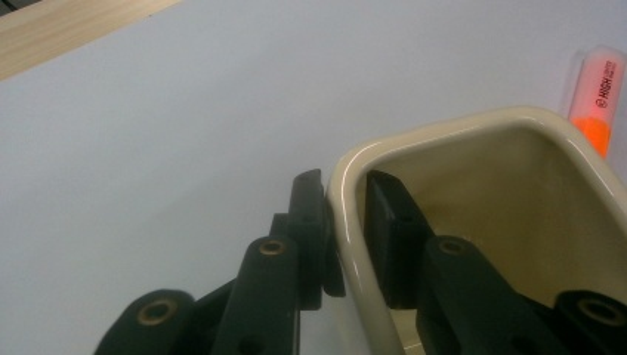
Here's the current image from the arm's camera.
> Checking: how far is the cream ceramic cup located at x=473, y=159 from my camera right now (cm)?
About 9.7 centimeters.
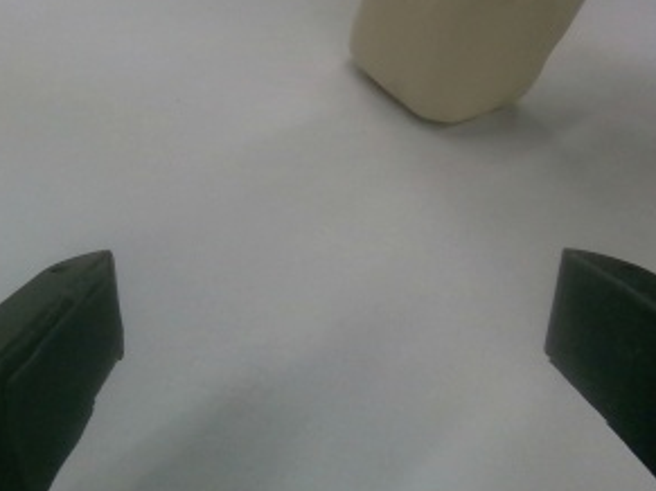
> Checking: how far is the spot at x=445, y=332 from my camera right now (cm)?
About 16.8 centimeters.
